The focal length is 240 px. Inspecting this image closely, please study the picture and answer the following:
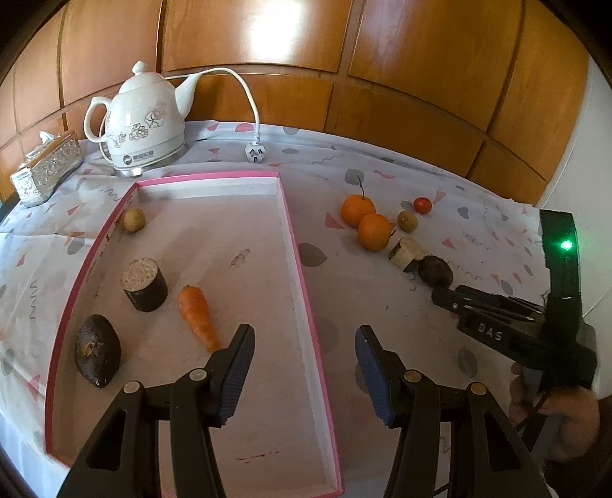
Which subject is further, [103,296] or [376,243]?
[376,243]

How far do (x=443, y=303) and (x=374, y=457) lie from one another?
0.15m

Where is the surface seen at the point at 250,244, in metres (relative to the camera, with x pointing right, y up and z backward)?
(-0.050, 0.020, -0.216)

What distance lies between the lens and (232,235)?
0.727ft

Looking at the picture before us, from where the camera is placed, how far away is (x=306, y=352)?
0.14 m

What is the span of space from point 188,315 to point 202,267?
0.187ft

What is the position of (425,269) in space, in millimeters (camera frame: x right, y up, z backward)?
(127, -4, -222)

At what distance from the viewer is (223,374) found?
0.253 feet

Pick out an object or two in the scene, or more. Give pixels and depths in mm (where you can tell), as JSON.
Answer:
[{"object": "tray", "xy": [296, 268], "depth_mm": 170}, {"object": "wall panels", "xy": [420, 57]}, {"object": "kettle", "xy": [145, 122], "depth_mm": 244}, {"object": "tissue box", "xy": [46, 172]}]

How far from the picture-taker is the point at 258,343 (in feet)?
0.51

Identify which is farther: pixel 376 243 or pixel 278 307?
pixel 376 243

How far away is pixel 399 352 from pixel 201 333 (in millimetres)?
150

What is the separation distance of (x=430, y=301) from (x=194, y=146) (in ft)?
1.50

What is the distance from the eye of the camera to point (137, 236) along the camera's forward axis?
0.660ft

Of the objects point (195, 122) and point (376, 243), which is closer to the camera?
point (376, 243)

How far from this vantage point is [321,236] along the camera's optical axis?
244 millimetres

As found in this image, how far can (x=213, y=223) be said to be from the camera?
229mm

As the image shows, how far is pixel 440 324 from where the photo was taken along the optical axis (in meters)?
0.19
